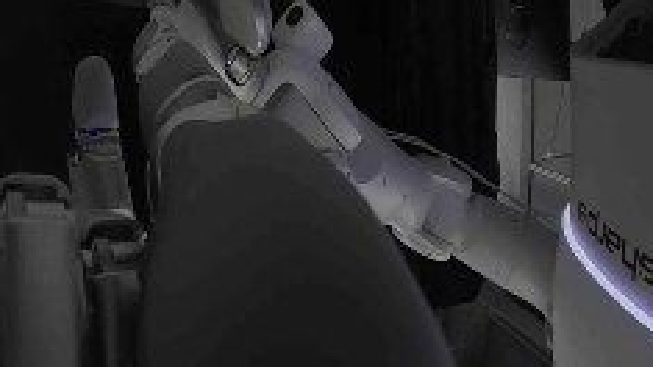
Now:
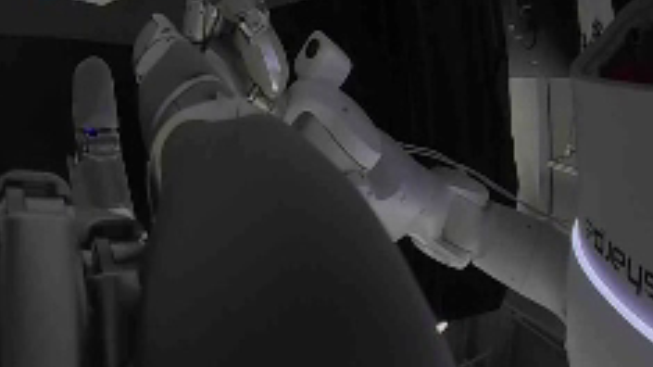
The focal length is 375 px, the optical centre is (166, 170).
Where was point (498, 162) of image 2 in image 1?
[482, 157]
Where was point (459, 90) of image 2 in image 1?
[447, 81]
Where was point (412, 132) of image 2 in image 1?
[396, 118]
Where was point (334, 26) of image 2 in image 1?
[324, 2]
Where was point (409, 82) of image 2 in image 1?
[398, 67]
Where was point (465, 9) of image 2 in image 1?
[457, 1]
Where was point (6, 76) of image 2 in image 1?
out of view
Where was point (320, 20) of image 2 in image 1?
out of view
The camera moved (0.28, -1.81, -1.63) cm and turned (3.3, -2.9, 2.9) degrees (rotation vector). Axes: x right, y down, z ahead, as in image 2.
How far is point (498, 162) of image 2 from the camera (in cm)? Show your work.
Match in image 1: (482, 157)
Lens distortion: too large to triangulate
Estimated depth ~ 110.0 cm
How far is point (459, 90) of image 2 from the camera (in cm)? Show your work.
Match in image 1: (447, 81)
Lens distortion: too large to triangulate
Estimated depth ~ 113.2 cm
